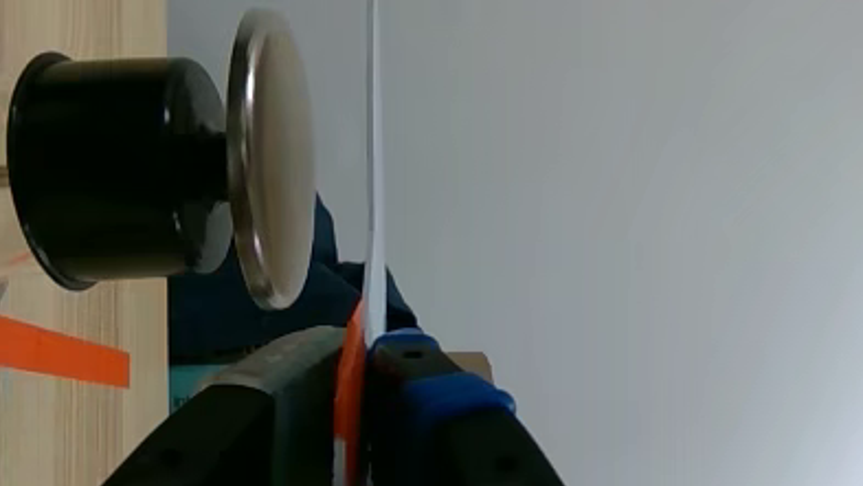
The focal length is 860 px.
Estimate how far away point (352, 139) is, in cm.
97.0
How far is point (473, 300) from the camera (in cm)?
109.1
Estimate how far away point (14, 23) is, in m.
0.355
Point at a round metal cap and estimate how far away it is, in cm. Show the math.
Pixel: (271, 190)
Edges: (271, 14), (271, 308)
Span in the image = 308 - 14 = 294 px
Actual span ≈ 4.7 cm
Depth = focal length * actual span / span in the image = 860 * 4.7 / 294 = 13.7 cm
